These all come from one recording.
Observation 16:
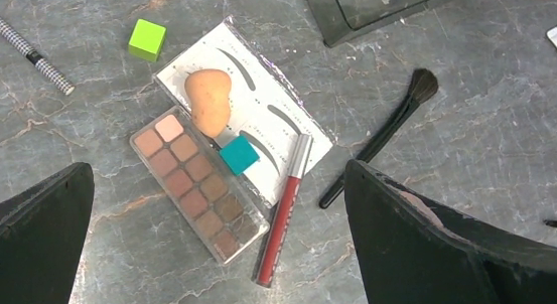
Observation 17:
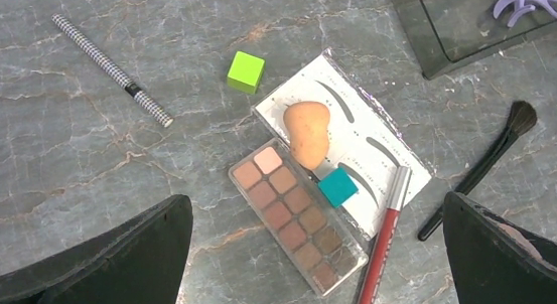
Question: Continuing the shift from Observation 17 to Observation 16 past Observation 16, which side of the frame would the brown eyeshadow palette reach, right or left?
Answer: Left.

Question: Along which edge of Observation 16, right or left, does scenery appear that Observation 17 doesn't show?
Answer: Right.

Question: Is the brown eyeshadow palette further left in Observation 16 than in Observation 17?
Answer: Yes.

